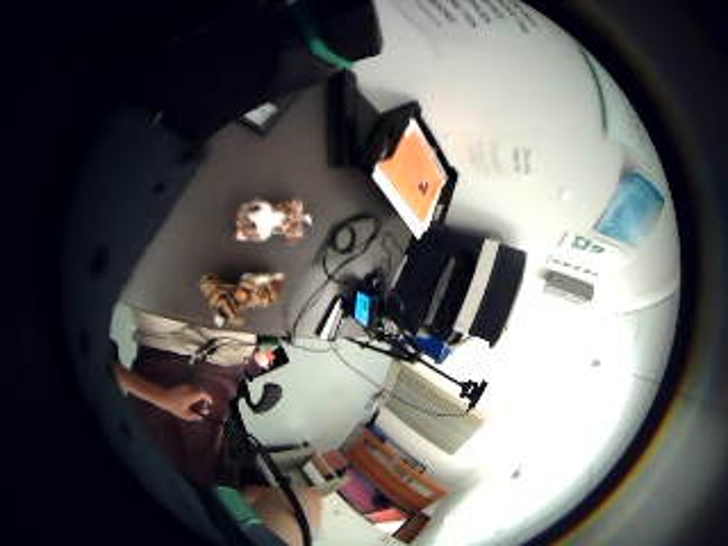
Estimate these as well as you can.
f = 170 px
quick check: point (294, 187) or point (431, 385) closer to cam? Answer: point (294, 187)
Depth-wise, point (353, 283) or point (303, 278): which comes first? Answer: The nearer one is point (303, 278).
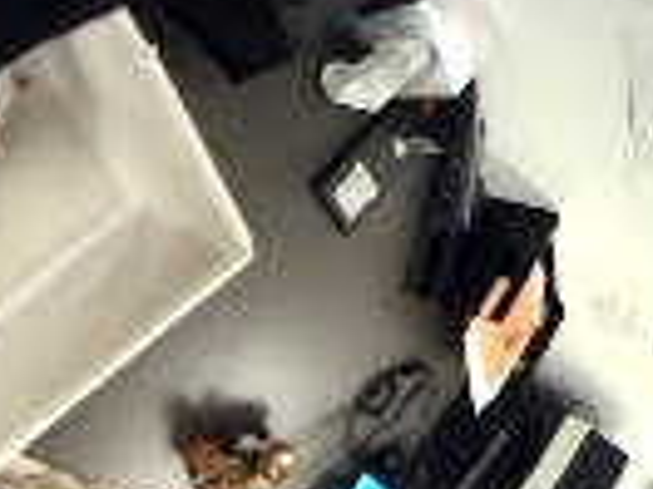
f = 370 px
quick check: point (284, 412) or point (210, 135) closer to cam? Answer: point (210, 135)
Depth-wise, point (338, 111) or point (502, 303): which comes first? Answer: The nearer one is point (338, 111).
